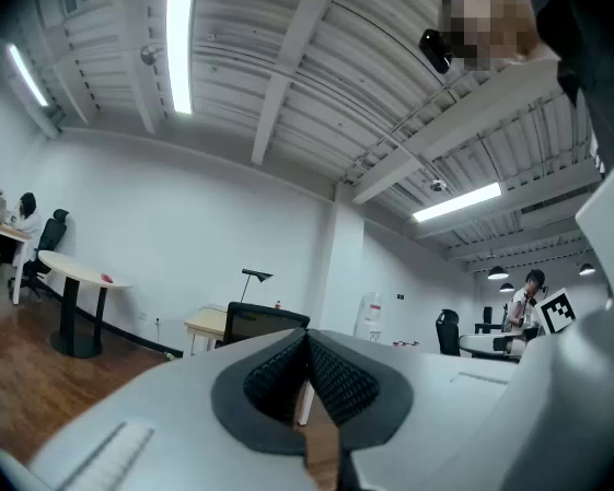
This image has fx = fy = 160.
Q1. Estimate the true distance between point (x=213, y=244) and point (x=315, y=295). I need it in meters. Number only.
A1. 1.571

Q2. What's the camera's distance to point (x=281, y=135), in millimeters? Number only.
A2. 2046

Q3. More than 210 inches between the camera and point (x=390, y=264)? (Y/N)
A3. N

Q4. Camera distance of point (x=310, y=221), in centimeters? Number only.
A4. 254.3

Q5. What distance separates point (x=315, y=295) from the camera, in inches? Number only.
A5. 91.7

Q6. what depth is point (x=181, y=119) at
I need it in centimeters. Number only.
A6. 178.8

